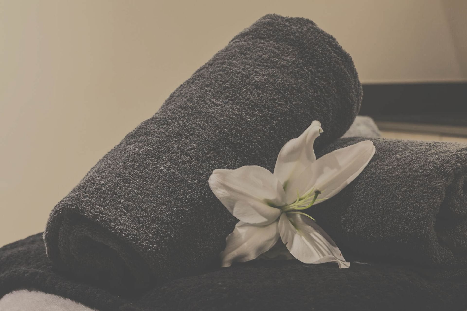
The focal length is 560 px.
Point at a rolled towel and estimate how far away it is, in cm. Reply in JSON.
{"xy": [195, 140], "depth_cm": 48.5}
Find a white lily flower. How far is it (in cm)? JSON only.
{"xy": [287, 200], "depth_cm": 49.2}
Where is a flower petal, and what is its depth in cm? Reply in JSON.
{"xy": [332, 172], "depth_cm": 48.8}
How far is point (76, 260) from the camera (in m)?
0.477
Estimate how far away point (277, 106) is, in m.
0.505
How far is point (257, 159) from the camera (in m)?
0.499
